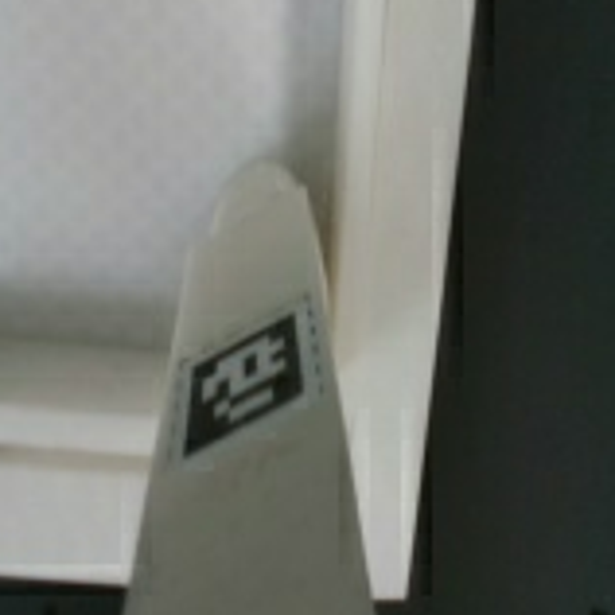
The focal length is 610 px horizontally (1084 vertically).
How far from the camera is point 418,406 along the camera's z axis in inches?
6.63

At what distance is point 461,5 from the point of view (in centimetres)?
14.8

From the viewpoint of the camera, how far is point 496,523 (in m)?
0.21

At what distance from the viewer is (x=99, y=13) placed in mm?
167

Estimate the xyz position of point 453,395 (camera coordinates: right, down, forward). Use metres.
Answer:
(0.047, 0.016, 0.200)

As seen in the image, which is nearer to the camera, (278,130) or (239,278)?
(239,278)

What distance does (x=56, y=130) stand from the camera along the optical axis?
0.17 m

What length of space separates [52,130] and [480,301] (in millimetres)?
130

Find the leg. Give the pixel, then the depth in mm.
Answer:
(251,496), 83 mm

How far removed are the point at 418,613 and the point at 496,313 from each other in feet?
0.22

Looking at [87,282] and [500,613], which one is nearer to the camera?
[87,282]

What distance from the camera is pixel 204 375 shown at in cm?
10.9

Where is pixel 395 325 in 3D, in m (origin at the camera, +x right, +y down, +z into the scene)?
(0.023, 0.003, 0.163)

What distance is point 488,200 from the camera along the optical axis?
0.19 metres

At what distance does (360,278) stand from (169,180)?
0.06 m

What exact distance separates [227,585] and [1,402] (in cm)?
12.2

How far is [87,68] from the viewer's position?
16.9 cm

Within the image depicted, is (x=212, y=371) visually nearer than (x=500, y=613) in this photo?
Yes
